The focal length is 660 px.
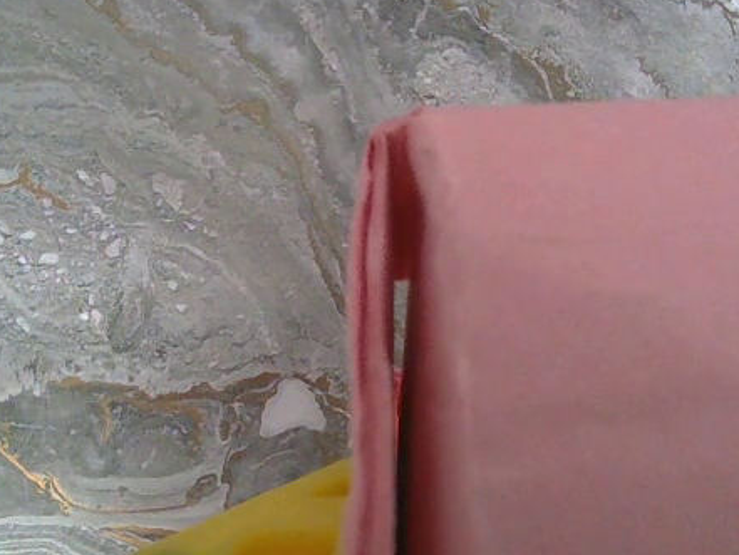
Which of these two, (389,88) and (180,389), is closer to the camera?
(180,389)

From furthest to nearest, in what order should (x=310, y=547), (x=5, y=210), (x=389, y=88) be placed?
1. (x=389, y=88)
2. (x=5, y=210)
3. (x=310, y=547)

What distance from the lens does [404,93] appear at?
0.213 m

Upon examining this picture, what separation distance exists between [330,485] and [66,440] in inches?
4.79

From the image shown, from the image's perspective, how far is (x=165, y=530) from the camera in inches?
7.53

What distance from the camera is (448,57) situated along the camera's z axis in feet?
0.722

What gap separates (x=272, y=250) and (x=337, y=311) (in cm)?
3.0

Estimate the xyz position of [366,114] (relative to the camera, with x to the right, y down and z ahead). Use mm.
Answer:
(-1, -52, 208)

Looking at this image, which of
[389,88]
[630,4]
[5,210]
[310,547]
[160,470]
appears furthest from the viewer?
[630,4]

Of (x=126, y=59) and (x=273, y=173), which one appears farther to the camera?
(x=273, y=173)

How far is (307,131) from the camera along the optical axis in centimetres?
19.9

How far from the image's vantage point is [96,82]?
0.169m

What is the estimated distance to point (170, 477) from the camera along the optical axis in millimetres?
190

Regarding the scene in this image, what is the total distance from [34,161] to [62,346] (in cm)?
4.8

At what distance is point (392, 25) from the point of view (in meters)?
0.209

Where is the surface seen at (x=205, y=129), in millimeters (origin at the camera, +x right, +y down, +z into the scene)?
(-46, -41, 184)

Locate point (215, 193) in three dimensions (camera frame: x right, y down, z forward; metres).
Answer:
(-0.044, -0.024, 0.187)

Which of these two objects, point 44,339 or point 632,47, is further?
point 632,47

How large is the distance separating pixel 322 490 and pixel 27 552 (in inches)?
5.25

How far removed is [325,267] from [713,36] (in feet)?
0.705

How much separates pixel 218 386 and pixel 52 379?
4.4 centimetres

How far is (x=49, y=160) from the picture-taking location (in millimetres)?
166

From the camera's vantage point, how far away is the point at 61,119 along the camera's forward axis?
6.55 inches
